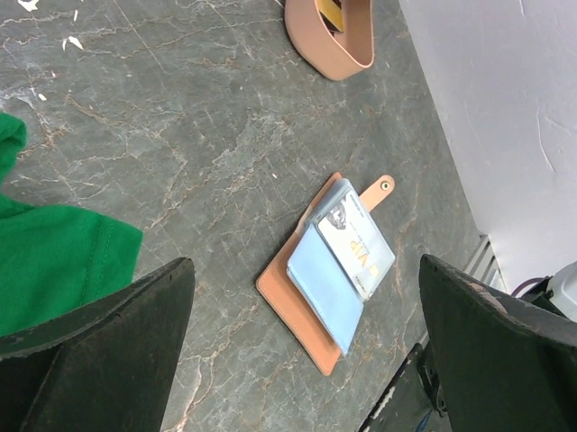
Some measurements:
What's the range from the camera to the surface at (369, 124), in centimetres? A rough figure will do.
47 centimetres
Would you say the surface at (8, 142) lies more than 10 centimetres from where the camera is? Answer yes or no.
yes
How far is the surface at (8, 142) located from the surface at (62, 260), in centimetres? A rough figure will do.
6 centimetres
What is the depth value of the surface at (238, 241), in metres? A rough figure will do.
0.28 metres
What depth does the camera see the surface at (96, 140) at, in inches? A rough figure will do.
9 inches
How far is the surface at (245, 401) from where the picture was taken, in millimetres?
251 millimetres
